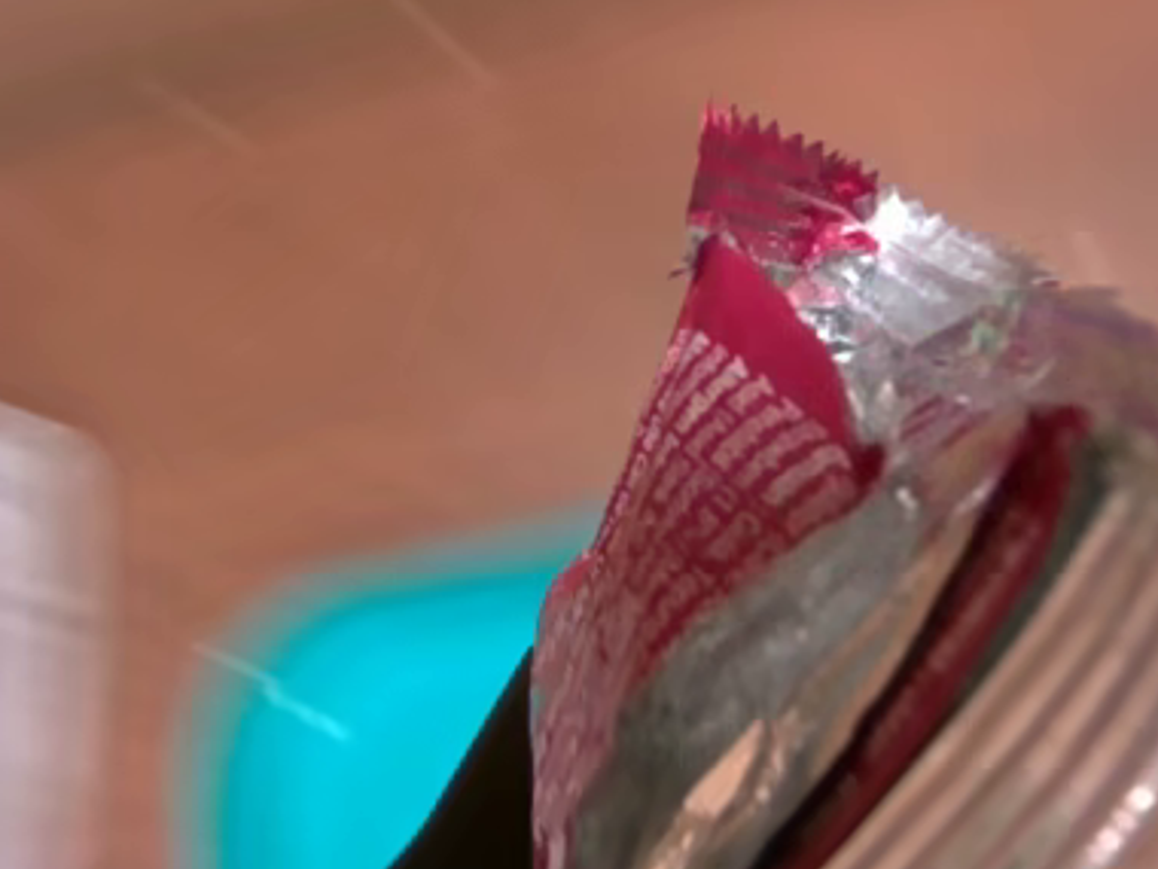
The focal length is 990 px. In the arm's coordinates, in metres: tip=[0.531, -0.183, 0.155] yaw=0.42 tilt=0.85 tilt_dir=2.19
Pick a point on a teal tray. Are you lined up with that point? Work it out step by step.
Teal tray: pixel (348, 693)
Going straight down, the gripper lands at: (724, 716)
Error right in the picture ~ -0.099 m
Error up in the picture ~ 0.005 m
Picture right, in the arm's axes = (cos(yaw), sin(yaw)) = (cos(0.42), sin(0.42)) = (0.913, 0.408)
Picture up, in the arm's axes = (-sin(yaw), cos(yaw)) = (-0.408, 0.913)
Move = error right * picture right + error up * picture up = -0.099 * (0.913, 0.408) + 0.005 * (-0.408, 0.913) = (-0.092, -0.036) m
New position = tip + move = (0.531, -0.183) + (-0.092, -0.036) = (0.439, -0.219) m
Distance to move = sqrt((-0.092)**2 + (-0.036)**2) = 0.099 m
Lined up (within 0.02 m)? 0.099 >= 0.02, so no
